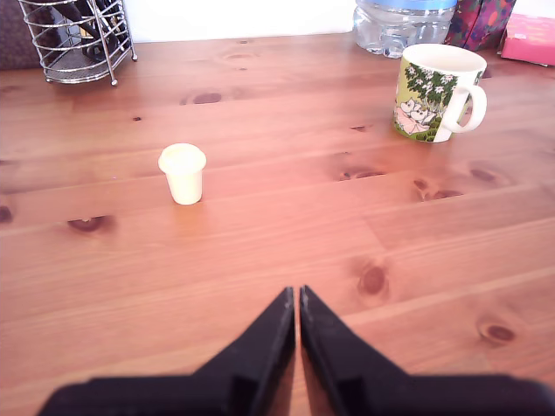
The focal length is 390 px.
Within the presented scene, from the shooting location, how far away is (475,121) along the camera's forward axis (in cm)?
38.7

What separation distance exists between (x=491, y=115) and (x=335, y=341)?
466 millimetres

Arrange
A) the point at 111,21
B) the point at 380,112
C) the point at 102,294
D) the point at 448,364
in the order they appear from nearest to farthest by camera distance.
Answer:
the point at 448,364 → the point at 102,294 → the point at 380,112 → the point at 111,21

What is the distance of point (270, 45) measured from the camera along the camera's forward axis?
0.622 m

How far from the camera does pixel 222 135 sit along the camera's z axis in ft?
1.365

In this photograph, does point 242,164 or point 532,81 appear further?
point 532,81

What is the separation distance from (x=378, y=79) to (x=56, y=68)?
41.5cm

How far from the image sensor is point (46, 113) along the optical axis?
1.438 feet

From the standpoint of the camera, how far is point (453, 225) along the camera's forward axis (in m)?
0.322

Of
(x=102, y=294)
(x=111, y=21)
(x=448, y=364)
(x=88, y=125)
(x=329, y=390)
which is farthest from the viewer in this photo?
(x=111, y=21)

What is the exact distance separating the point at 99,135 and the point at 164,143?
6.9 centimetres

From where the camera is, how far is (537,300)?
267mm

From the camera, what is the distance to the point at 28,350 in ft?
0.758

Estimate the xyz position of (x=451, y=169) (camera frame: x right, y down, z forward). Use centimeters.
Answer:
(16.8, -3.8, 38.2)

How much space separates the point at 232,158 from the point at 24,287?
200 mm

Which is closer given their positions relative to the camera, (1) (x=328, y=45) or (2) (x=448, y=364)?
(2) (x=448, y=364)

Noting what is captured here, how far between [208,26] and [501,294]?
58.9 cm

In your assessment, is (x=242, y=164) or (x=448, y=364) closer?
(x=448, y=364)

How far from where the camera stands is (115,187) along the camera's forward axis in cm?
34.6

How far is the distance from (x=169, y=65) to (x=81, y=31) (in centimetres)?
11.2

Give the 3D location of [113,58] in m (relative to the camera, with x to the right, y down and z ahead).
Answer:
(-0.221, -0.202, 0.537)

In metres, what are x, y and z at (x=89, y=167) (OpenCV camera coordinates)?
(-0.173, -0.037, 0.367)

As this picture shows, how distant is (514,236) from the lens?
0.314 m
